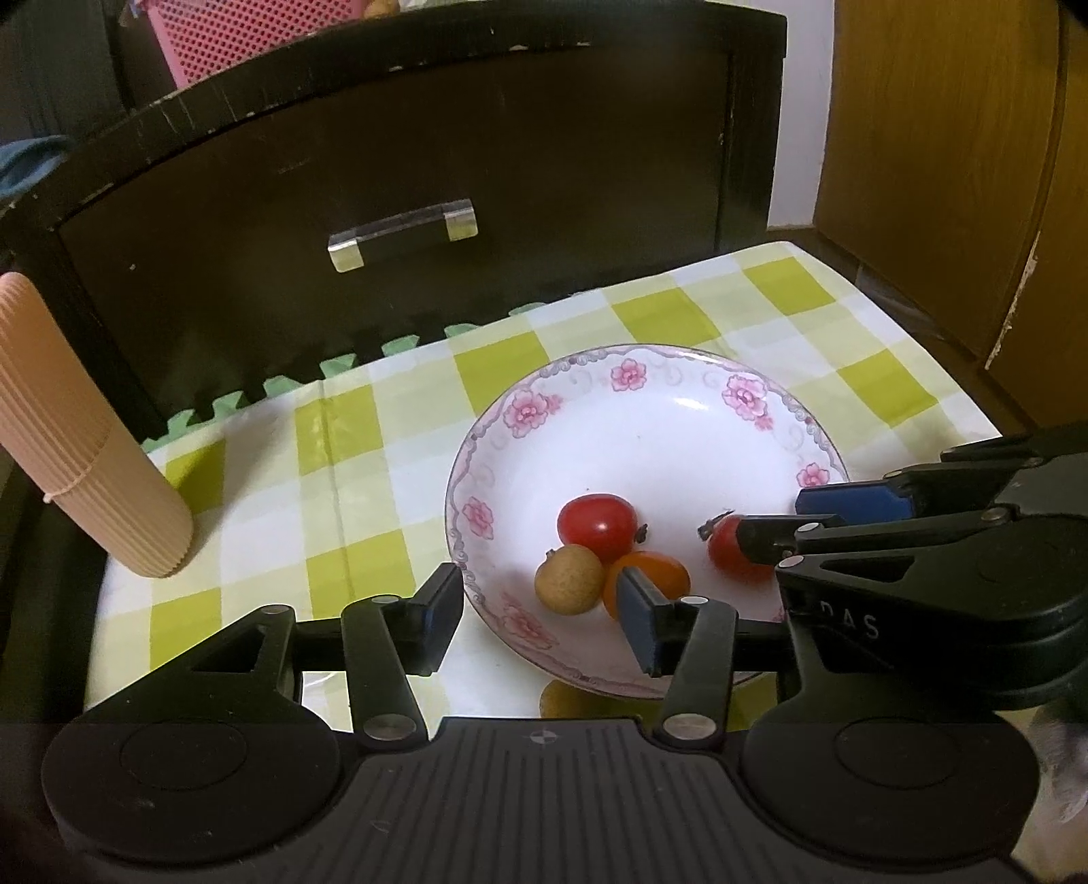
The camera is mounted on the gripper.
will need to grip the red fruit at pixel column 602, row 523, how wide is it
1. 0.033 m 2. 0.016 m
1. 0.033 m
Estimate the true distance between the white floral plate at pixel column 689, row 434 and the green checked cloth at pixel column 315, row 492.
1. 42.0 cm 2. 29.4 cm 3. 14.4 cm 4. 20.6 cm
4. 20.6 cm
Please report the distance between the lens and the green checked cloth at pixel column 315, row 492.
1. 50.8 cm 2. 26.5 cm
2. 26.5 cm
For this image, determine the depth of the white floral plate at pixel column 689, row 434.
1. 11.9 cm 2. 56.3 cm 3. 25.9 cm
3. 25.9 cm
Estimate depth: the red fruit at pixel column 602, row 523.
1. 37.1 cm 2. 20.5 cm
2. 20.5 cm
